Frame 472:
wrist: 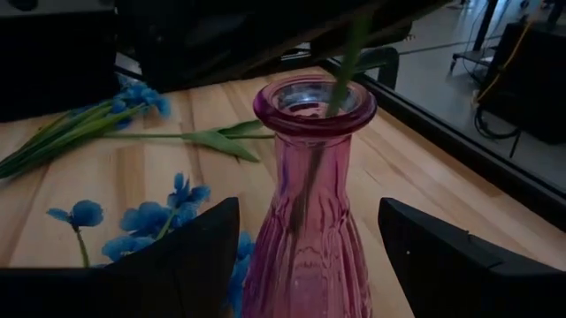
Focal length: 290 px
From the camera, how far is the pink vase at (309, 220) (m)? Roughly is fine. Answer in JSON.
{"value_m": 0.09}
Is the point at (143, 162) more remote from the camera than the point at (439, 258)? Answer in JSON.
{"value": true}
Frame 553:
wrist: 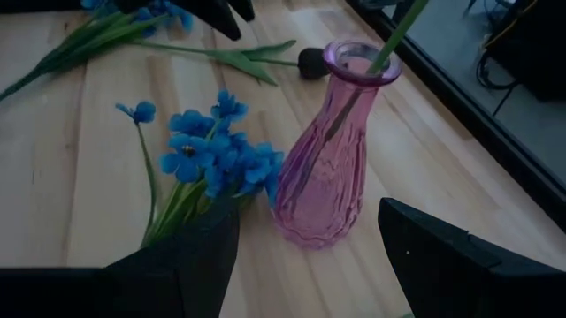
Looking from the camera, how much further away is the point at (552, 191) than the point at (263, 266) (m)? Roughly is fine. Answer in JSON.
{"value_m": 0.04}
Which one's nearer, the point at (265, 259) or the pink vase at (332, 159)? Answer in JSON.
{"value": "pink vase at (332, 159)"}
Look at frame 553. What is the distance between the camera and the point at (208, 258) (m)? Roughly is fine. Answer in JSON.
{"value_m": 0.07}
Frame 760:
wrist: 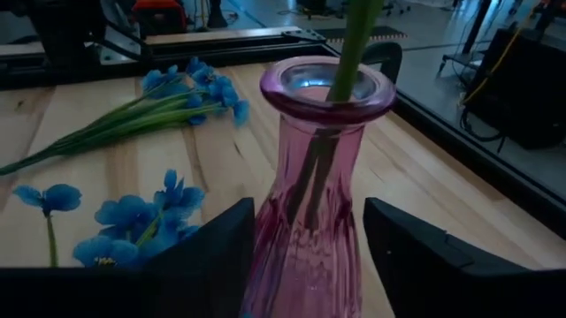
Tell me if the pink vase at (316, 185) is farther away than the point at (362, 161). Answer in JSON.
{"value": false}
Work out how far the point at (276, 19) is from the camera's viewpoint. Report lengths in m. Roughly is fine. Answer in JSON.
{"value_m": 3.47}
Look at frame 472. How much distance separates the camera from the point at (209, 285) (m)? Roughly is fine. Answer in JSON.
{"value_m": 0.07}
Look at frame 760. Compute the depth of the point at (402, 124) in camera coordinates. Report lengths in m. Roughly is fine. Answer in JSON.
{"value_m": 0.33}
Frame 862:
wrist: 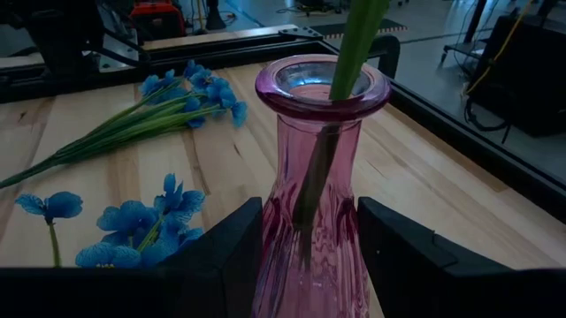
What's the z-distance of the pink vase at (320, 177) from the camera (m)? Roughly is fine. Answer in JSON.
{"value_m": 0.08}
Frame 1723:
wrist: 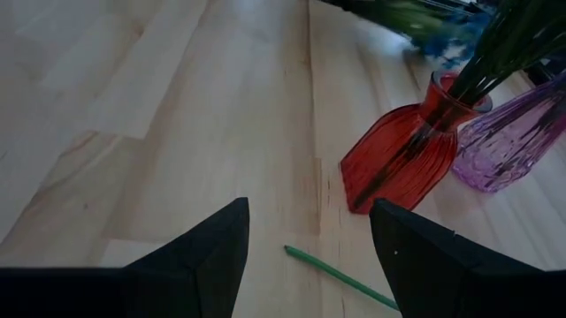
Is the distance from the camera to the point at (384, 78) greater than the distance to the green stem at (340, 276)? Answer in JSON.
{"value": true}
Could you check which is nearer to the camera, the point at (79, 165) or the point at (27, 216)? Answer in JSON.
{"value": "point at (27, 216)"}
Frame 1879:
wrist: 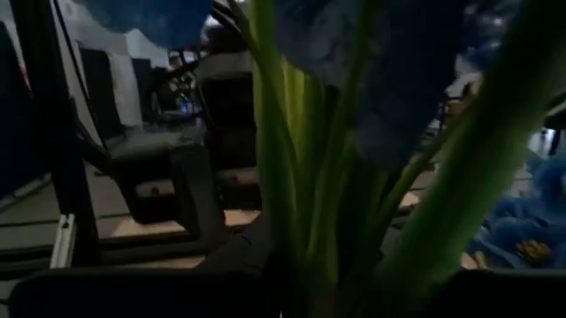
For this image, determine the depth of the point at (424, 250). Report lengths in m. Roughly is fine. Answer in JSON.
{"value_m": 0.06}
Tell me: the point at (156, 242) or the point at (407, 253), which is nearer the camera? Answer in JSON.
{"value": "point at (407, 253)"}
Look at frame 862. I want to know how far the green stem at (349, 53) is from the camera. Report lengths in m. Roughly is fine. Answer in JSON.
{"value_m": 0.07}
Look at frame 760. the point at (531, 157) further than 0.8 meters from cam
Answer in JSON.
{"value": true}
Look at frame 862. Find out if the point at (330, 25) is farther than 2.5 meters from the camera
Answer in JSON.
{"value": true}
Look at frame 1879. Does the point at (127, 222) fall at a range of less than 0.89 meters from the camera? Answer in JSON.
{"value": true}
